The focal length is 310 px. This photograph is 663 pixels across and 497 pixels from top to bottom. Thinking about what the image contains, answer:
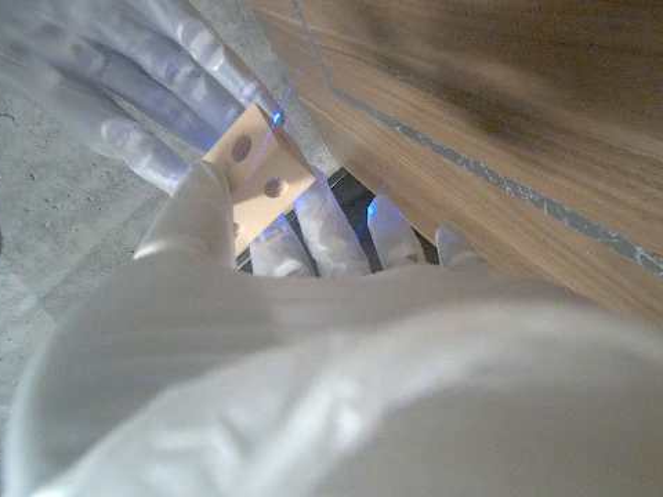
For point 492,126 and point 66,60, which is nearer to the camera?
point 66,60

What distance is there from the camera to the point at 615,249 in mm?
197

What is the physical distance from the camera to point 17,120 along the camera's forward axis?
0.51m

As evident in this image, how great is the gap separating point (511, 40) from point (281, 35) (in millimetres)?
436

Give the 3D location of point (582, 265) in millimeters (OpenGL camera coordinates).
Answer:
(203, -13, -237)

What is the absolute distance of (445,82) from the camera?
240 mm

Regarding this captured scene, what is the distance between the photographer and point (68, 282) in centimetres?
65.8

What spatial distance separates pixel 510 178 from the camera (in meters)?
0.25

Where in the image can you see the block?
(258, 169)

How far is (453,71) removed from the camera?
22.5cm

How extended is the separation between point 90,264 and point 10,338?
21.7 cm

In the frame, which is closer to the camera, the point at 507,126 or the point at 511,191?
the point at 507,126

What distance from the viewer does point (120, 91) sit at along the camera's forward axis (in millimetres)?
175

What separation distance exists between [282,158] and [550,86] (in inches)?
6.20

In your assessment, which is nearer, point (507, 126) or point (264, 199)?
point (264, 199)

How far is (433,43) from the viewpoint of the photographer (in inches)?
8.90

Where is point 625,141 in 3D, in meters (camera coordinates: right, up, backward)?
(0.151, 0.050, -0.151)

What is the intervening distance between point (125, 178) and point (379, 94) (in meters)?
0.52
